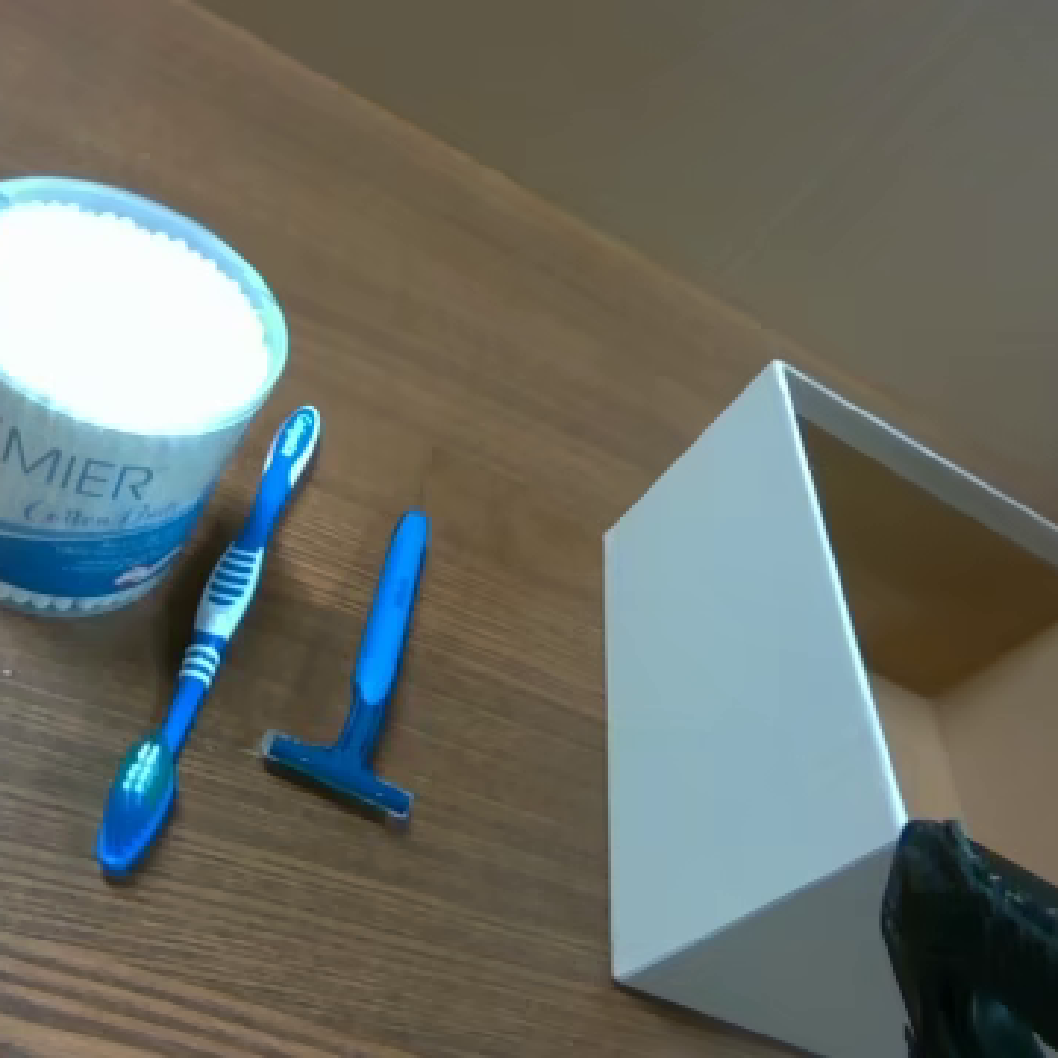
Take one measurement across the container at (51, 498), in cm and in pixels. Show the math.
Real span ≈ 10.9 cm
Opposite edges: (74, 615), (123, 192)
Span in the image = √((123 − 74)² + (615 − 192)²) = 426 px
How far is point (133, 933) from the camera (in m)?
0.21
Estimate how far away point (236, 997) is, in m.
0.21
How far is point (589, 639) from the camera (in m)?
0.35
